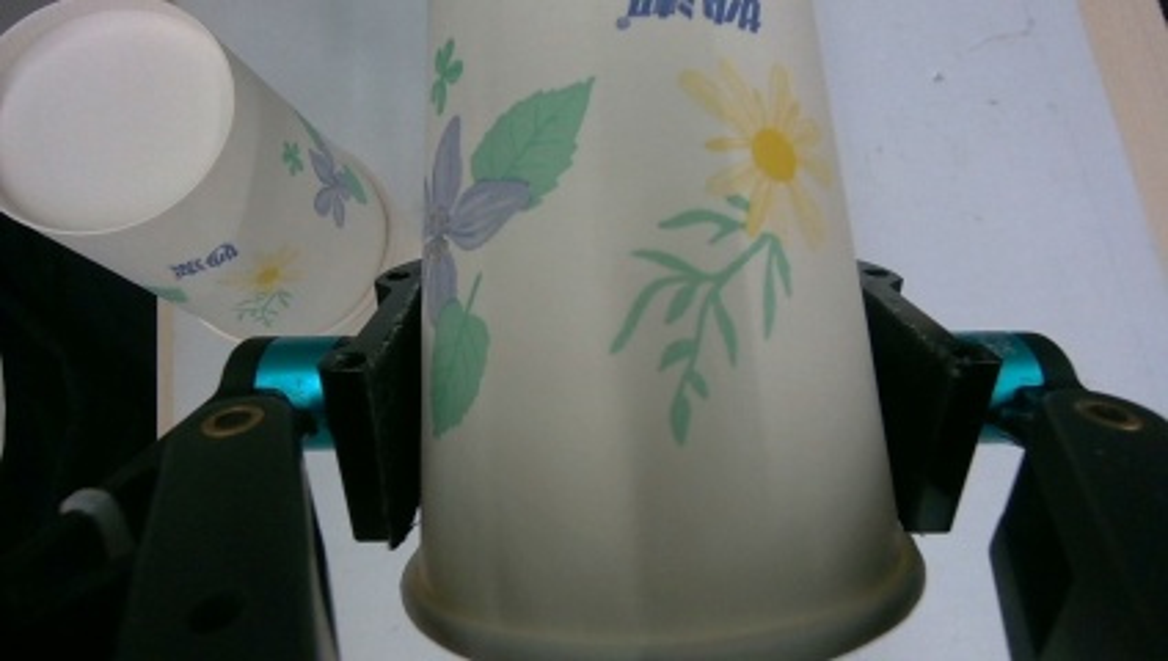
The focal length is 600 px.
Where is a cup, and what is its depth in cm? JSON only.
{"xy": [172, 172], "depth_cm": 11.8}
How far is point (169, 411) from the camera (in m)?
0.281
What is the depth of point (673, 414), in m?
0.062
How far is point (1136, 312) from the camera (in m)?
0.305
